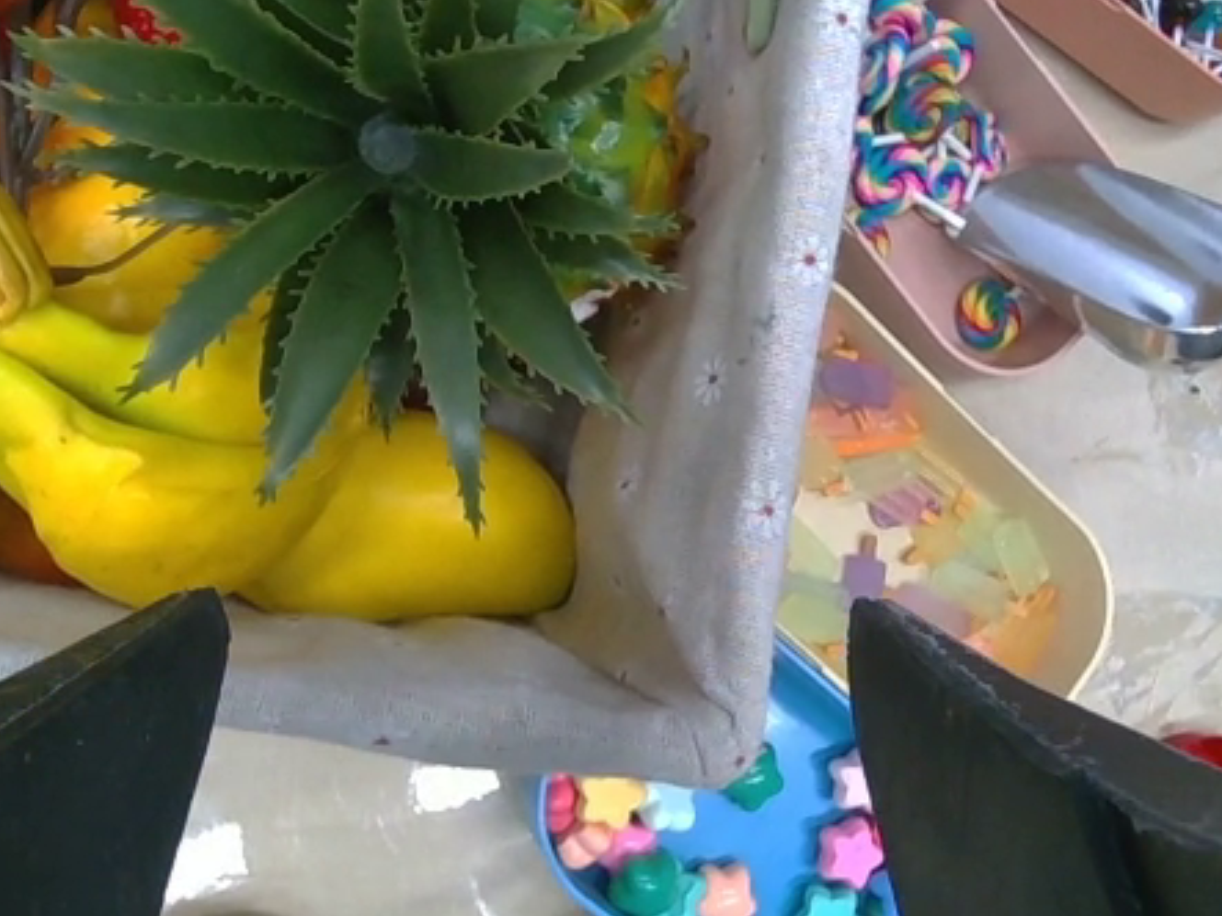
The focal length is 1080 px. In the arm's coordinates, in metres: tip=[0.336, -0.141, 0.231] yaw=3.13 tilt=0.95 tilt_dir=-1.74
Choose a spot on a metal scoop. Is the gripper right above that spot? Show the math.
Metal scoop: at (1165, 271)
Spot straight below the gripper: (433, 579)
Gap right in the image: about 0.218 m
Gap up in the image: about 0.094 m
Image right, in the arm's axes = (cos(yaw), sin(yaw)) = (cos(3.13), sin(3.13)) = (-1.000, 0.012)
Image up, in the arm's axes = (-sin(yaw), cos(yaw)) = (-0.012, -1.000)
Move = gap right * image right + gap up * image up = 0.218 * (-1.000, 0.012) + 0.094 * (-0.012, -1.000) = (-0.219, -0.091) m
New position = tip + move = (0.336, -0.141) + (-0.219, -0.091) = (0.117, -0.232) m
Length of the move = sqrt((-0.219)^2 + (-0.091)^2) = 0.237 m
Lined up (within 0.02 m)? 0.237 >= 0.02, so no
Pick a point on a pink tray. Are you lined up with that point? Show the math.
Pink tray: at (1005, 78)
Spot straight below the gripper: (433, 579)
Gap right in the image: about 0.206 m
Gap up in the image: about 0.179 m
Image right, in the arm's axes = (cos(yaw), sin(yaw)) = (cos(3.13), sin(3.13)) = (-1.000, 0.012)
Image up, in the arm's axes = (-sin(yaw), cos(yaw)) = (-0.012, -1.000)
Move = gap right * image right + gap up * image up = 0.206 * (-1.000, 0.012) + 0.179 * (-0.012, -1.000) = (-0.208, -0.177) m
New position = tip + move = (0.336, -0.141) + (-0.208, -0.177) = (0.128, -0.318) m
Length of the move = sqrt((-0.208)^2 + (-0.177)^2) = 0.273 m
Lined up (within 0.02 m)? 0.273 >= 0.02, so no
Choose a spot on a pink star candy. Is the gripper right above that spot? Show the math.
Pink star candy: at (853, 851)
Spot straight below the gripper: (433, 579)
Gap right in the image: about 0.151 m
Gap up in the image: about -0.096 m
Image right, in the arm's axes = (cos(yaw), sin(yaw)) = (cos(3.13), sin(3.13)) = (-1.000, 0.012)
Image up, in the arm's axes = (-sin(yaw), cos(yaw)) = (-0.012, -1.000)
Move = gap right * image right + gap up * image up = 0.151 * (-1.000, 0.012) + (-0.096) * (-0.012, -1.000) = (-0.150, 0.098) m
New position = tip + move = (0.336, -0.141) + (-0.150, 0.098) = (0.186, -0.043) m
Length of the move = sqrt((-0.150)^2 + 0.098^2) = 0.179 m
Lined up (within 0.02 m)? 0.179 >= 0.02, so no
